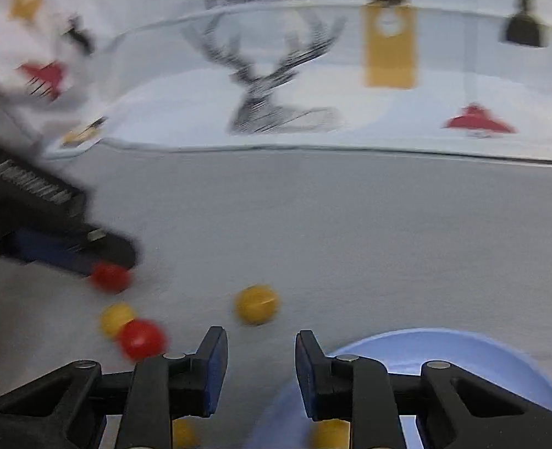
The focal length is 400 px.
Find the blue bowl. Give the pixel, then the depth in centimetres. <499, 371>, 21 cm
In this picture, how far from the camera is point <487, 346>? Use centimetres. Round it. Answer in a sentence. The picture puts point <487, 346> at a depth of 22 cm.
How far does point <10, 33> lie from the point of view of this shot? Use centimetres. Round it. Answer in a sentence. Judging by eye, point <10, 33> is 40 cm from the camera.
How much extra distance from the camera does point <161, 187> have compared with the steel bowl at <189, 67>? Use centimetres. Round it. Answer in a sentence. I don't see the steel bowl anywhere in the frame.
